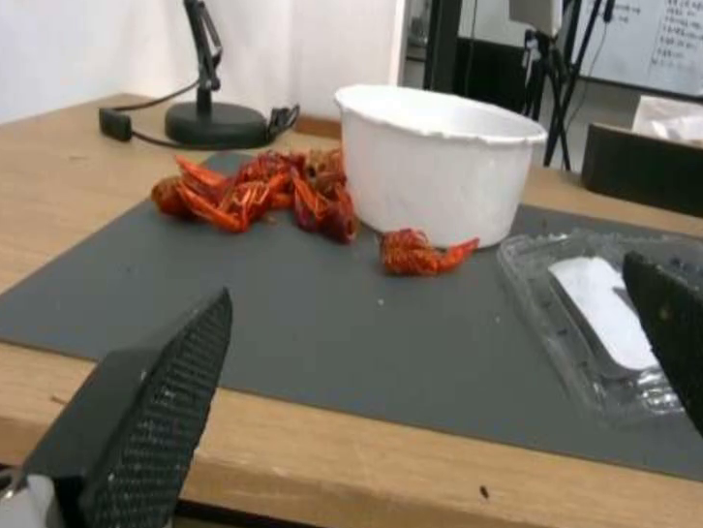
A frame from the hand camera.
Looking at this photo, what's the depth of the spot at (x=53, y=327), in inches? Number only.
11.8
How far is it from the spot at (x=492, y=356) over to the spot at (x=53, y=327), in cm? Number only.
27.9
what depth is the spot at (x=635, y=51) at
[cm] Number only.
232.1
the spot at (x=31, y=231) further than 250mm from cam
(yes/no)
yes
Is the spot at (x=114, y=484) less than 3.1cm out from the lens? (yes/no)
no
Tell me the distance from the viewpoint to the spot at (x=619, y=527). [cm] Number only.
21.7
